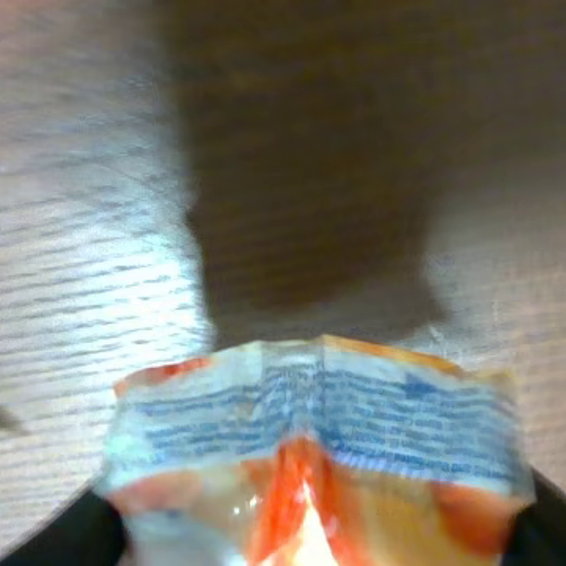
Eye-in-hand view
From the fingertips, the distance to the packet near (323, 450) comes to 0.033 metres.
